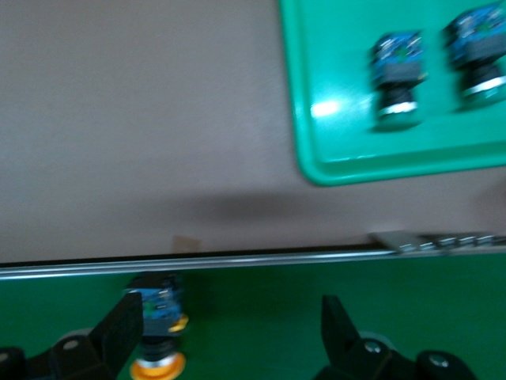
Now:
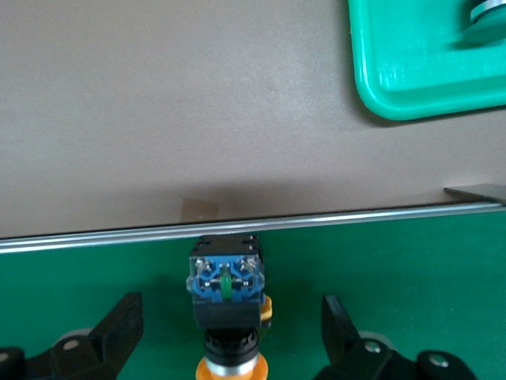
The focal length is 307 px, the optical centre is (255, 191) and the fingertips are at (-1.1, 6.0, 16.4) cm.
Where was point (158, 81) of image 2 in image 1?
[156, 149]
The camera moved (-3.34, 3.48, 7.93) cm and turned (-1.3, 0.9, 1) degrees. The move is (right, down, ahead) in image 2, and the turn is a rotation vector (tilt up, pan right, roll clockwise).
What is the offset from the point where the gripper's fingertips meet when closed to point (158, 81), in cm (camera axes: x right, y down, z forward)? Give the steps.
Same point in image 1: (156, 149)
Lens distortion: small
With the camera's turn undone = (156, 149) rotated by (1.3, -0.9, -1) degrees = (150, 143)
Shift in y = 143 − 81 = 62 px
Pixels from centre = 143 − 191 = -48 px
Depth = (focal length × move down − pixels from centre × move ahead) ÷ shift = (307 × 3.48 − (-48) × 7.93) ÷ 62 = (1068.36 − (-380.64)) ÷ 62 = 1449 ÷ 62 = 23.4 cm
Right of the camera = (x − centre x) × depth ÷ focal length = (158 − 255) × 23.4 ÷ 307 = -7.4 cm
Down from the camera = (y − centre y) × depth ÷ focal length = (81 − 191) × 23.4 ÷ 307 = -8.4 cm
Offset = (right, down, depth) − fingertips = (-7.4, -8.4, 23.4) − (-1.1, 6.0, 16.4) = (-6.3, -14.4, 7.0) cm
Would the fingertips close on that exact spot? no
